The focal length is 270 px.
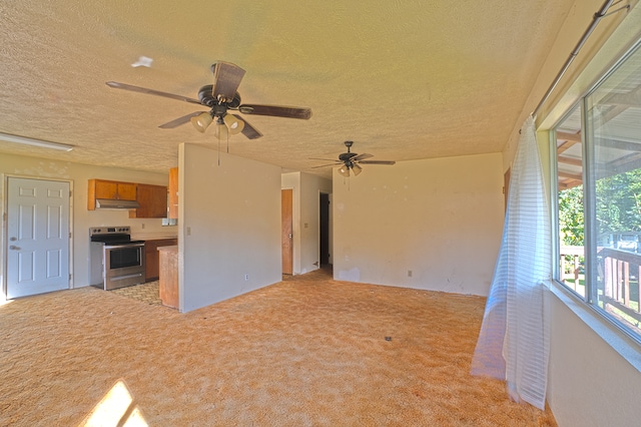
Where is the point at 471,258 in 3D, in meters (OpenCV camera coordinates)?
(2.54, 0.75, 4.62)

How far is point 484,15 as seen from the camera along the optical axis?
140cm

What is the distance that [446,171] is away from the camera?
4.80 meters

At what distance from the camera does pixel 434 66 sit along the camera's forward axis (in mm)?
1871

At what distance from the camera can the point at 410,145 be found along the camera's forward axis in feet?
13.2

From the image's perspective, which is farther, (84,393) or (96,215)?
(96,215)

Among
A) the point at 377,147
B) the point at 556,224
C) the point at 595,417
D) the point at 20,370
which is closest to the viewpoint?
the point at 595,417

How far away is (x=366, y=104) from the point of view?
2508mm

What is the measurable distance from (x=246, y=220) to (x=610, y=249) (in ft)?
14.7

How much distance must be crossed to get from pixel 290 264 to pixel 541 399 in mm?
4934

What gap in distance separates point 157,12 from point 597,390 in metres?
2.72

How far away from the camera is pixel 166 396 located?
204cm

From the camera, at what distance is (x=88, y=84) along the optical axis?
2.07 meters

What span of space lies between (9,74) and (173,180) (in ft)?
8.01

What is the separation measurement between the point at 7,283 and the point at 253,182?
4.19m

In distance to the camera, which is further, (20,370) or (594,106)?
(20,370)

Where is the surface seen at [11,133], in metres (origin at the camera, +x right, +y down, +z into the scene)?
(-3.71, -0.96, 3.30)

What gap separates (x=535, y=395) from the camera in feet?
6.15

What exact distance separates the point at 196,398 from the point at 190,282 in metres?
2.09

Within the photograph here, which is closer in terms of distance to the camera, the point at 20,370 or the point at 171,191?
the point at 20,370

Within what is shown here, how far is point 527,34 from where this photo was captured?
155cm

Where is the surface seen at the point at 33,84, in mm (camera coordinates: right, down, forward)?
(-2147, -963, 2053)

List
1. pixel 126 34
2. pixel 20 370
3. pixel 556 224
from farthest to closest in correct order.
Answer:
pixel 20 370, pixel 556 224, pixel 126 34
